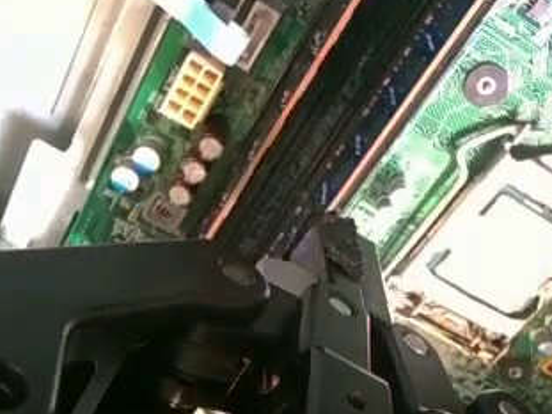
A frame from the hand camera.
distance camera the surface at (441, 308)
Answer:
22.4 cm
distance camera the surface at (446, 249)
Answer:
21.3 cm
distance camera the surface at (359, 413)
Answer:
8.7 cm
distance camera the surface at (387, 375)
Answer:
11.3 cm
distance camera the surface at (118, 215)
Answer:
22.3 cm
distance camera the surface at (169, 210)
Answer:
21.2 cm
